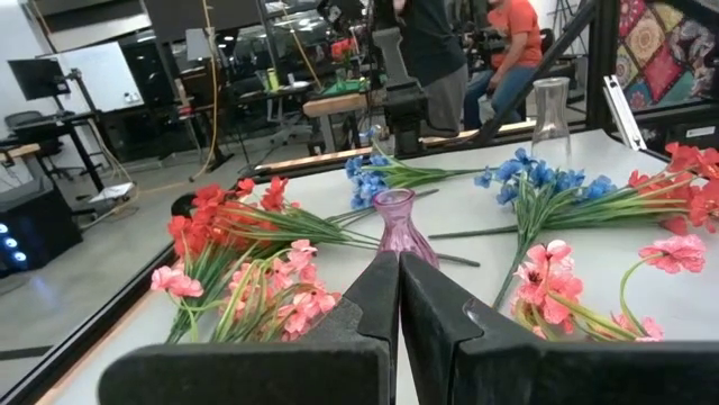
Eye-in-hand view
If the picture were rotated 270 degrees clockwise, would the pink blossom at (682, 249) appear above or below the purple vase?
above
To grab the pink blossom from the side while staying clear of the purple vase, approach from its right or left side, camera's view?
right
